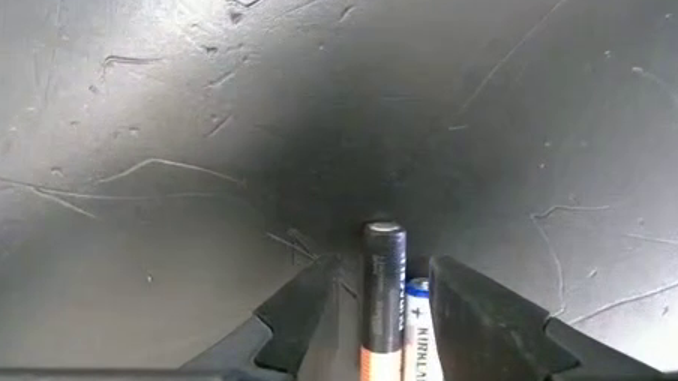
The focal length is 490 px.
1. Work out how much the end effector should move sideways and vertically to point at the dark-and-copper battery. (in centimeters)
0.0 cm right; 0.8 cm down
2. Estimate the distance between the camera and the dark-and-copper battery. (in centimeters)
11.2 cm
